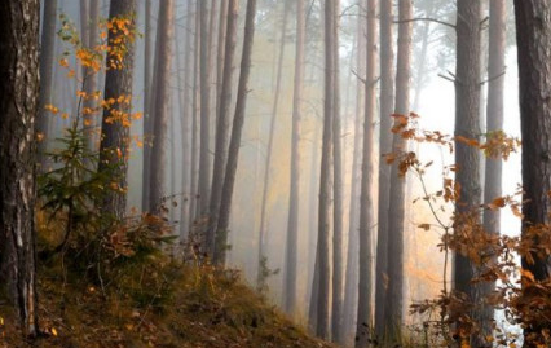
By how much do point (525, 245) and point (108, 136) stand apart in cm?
499

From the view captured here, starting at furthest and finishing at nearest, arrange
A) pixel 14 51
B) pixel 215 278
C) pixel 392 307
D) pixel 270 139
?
1. pixel 270 139
2. pixel 392 307
3. pixel 215 278
4. pixel 14 51

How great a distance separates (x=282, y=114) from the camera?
1273 inches

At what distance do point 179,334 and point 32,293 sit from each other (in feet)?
7.42

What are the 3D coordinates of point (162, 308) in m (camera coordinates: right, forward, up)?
(-1.03, 6.35, -1.21)

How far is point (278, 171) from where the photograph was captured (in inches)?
1219

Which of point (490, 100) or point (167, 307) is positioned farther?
point (490, 100)

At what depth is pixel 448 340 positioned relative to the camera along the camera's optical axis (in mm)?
5120

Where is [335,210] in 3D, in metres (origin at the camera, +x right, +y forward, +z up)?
(1.28, 15.06, -0.76)

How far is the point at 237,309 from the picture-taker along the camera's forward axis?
27.0ft

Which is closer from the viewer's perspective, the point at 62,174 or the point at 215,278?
the point at 62,174

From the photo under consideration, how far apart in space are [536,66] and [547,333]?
2.25m

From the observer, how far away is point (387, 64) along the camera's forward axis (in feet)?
43.2

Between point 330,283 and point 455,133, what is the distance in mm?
8919

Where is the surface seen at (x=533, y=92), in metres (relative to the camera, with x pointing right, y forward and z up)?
(2.13, 5.84, 0.68)

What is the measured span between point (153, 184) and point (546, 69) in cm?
746

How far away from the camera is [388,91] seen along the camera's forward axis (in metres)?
13.0

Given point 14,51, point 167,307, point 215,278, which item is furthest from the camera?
point 215,278

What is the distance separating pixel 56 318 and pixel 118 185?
7.75ft

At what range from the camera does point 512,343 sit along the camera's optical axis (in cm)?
481

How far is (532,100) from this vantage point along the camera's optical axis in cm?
583

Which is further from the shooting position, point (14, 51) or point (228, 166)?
point (228, 166)

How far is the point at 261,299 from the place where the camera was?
10100mm
